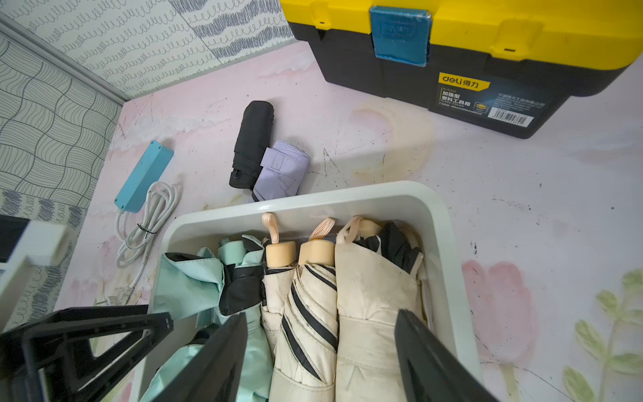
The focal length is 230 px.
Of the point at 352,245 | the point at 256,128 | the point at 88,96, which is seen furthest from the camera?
the point at 88,96

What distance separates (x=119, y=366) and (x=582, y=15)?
0.409 meters

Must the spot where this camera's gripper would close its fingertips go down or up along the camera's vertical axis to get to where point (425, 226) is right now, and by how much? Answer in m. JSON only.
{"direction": "up", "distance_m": 0.026}

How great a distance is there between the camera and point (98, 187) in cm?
61.2

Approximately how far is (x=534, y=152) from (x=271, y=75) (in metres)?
0.478

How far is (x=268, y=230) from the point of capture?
262mm

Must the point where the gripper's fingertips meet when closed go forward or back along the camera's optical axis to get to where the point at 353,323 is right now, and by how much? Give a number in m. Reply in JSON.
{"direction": "forward", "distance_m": 0.090}

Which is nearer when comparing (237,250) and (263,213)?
(263,213)

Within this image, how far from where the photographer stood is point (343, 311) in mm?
197

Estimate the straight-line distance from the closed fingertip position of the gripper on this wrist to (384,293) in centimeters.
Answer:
10.5

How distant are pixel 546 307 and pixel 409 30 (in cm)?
30.7

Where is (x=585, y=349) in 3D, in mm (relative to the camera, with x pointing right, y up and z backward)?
(261, -140, -219)

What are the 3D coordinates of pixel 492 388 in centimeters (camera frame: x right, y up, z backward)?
(18.1, -18.6, -23.4)

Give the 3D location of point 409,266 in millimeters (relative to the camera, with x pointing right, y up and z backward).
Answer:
(83, -60, -206)

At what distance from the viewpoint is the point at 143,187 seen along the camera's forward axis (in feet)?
1.668

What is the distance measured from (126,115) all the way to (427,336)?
90.0cm

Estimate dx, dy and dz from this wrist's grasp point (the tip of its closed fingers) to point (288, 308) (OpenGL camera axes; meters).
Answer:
(-0.030, -0.052, -0.126)

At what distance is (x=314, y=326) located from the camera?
0.197 meters

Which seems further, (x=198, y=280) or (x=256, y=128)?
(x=256, y=128)

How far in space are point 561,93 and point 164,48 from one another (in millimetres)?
765

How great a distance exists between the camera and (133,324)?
0.176m

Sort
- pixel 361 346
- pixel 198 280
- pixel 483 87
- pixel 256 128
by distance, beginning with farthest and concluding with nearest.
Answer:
1. pixel 256 128
2. pixel 483 87
3. pixel 198 280
4. pixel 361 346

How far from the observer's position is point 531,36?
0.181m

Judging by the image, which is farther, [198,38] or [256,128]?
[198,38]

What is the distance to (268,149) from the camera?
1.212 feet

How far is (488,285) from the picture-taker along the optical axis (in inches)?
10.23

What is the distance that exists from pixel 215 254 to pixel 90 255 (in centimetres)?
47.6
